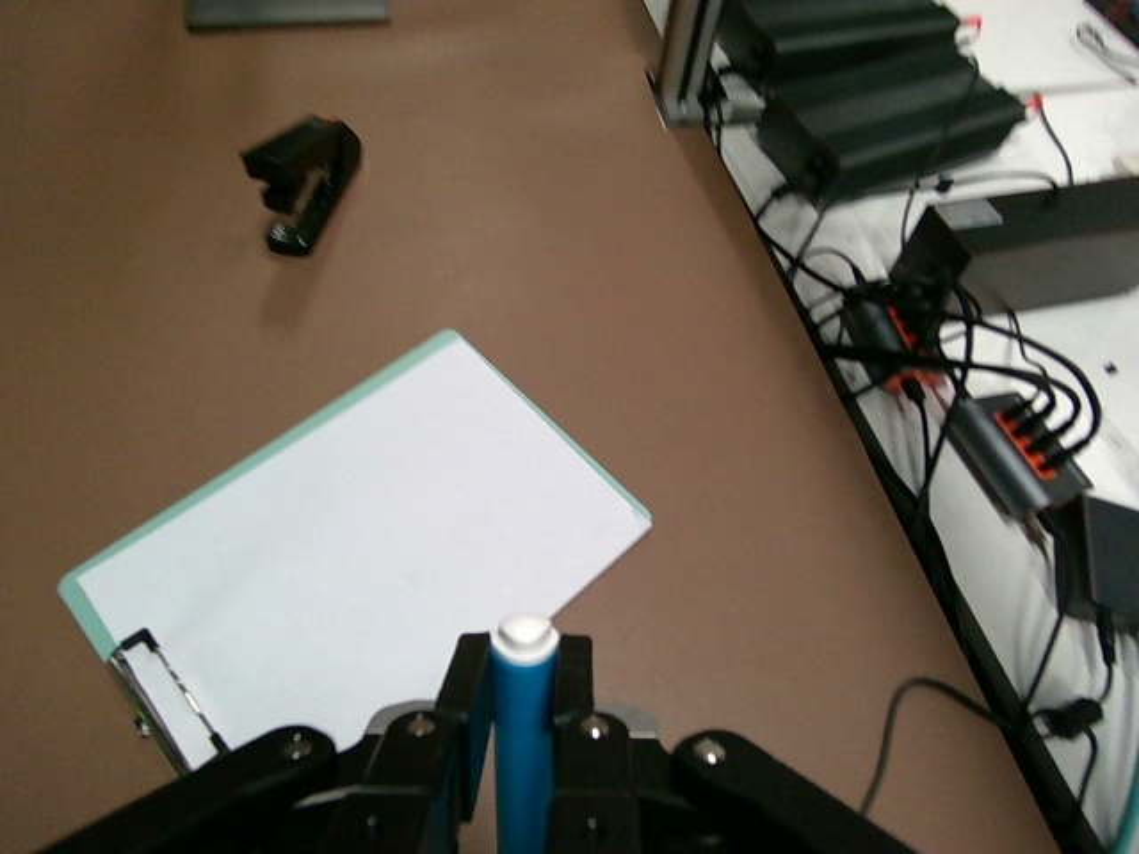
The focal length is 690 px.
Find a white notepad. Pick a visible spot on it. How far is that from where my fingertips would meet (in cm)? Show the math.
Where the fingertips would meet: pixel (528, 680), depth ≈ 16.4 cm
White notepad: pixel (306, 591), depth ≈ 42.8 cm
Ahead = object depth - fingertip depth = 42.8 - 16.4 = 26.4 cm
Right of the fingertips ≈ -15.6 cm
Down from the fingertips ≈ 4.1 cm
Straight-line distance = √(ahead² + right² + down²) = √(26.4² + (-15.6)² + 4.1²) = 30.9 cm
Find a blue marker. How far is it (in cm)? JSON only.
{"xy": [524, 644], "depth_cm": 14.2}
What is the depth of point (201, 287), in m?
0.550
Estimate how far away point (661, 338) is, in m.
0.560
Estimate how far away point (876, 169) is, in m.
0.646
